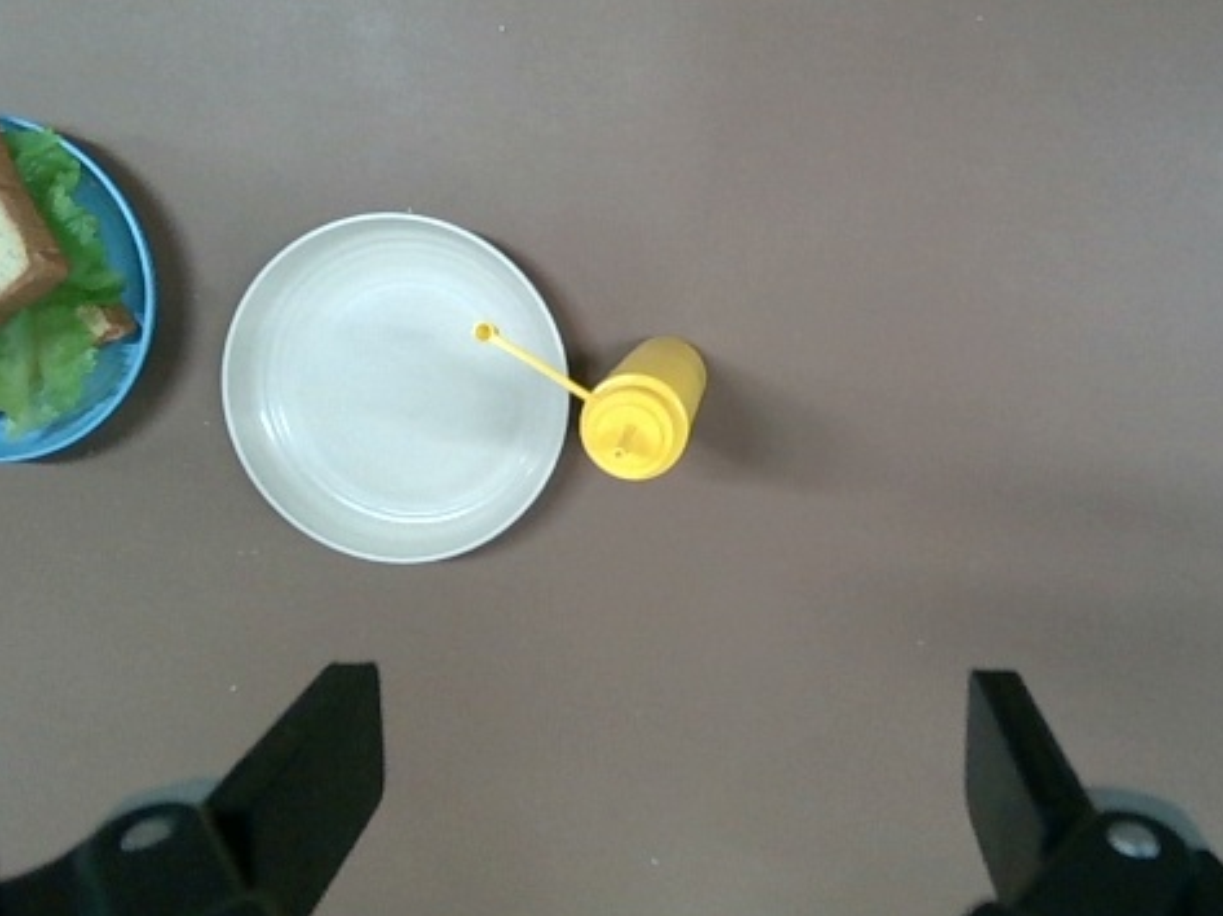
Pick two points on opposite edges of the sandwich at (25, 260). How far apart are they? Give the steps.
Actual span ≈ 16.8 cm
Opposite edges: (25, 133), (25, 430)
Apparent span = 430 − 133 = 297 px
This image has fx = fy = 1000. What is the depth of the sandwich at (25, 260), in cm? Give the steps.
Distance from the camera = focal length × actual span ÷ apparent span = 1000 × 16.8 ÷ 297 = 56.6 cm
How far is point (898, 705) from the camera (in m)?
0.595
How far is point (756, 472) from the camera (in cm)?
58.3
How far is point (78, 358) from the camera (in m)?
0.566
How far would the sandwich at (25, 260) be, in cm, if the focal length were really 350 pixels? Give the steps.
Distance from the camera = focal length × actual span ÷ apparent span = 350 × 16.8 ÷ 297 = 19.8 cm
